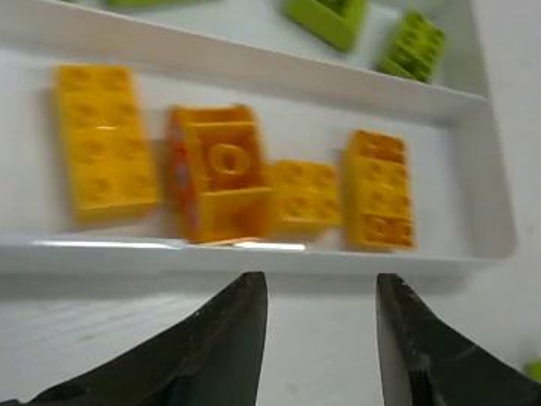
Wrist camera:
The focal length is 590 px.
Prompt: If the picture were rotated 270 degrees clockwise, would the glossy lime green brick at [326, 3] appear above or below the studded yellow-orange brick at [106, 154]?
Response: Above

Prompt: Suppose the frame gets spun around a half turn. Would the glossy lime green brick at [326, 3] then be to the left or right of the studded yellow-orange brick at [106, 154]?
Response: Left

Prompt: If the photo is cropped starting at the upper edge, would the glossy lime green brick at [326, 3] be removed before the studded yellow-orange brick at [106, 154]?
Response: Yes

